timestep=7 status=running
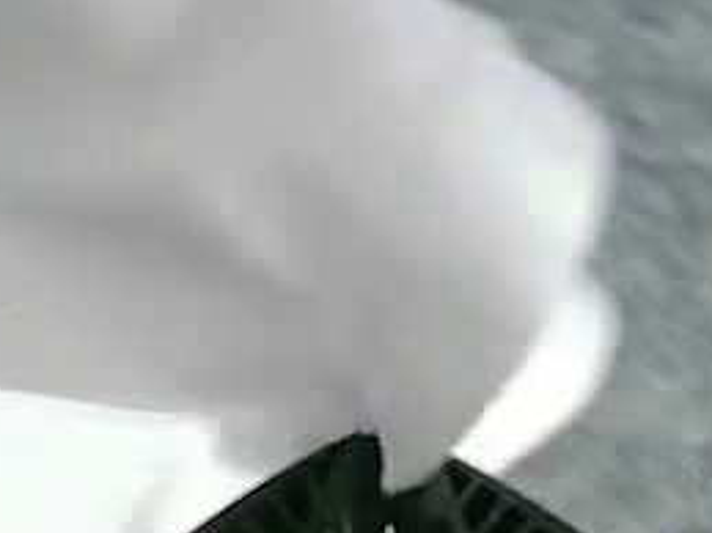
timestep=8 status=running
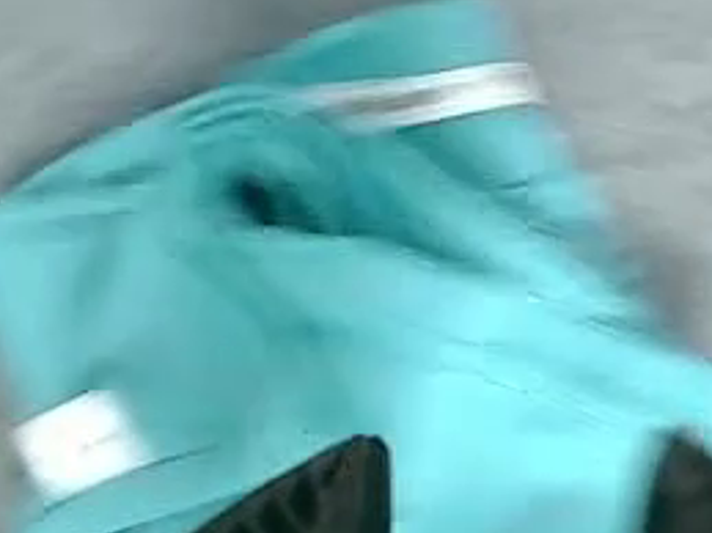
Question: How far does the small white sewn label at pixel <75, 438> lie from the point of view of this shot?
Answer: 262 mm

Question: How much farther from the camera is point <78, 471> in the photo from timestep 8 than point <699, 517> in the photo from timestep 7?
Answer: 93 mm

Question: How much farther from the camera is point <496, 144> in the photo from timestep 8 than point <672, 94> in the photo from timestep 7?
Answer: 136 mm

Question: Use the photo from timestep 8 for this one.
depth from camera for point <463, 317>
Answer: 256 mm

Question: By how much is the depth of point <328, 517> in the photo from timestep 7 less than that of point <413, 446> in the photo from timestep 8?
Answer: 144 mm

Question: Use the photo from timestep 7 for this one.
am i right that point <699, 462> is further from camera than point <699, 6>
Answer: yes

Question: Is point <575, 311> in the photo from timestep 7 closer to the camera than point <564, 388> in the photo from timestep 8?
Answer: yes

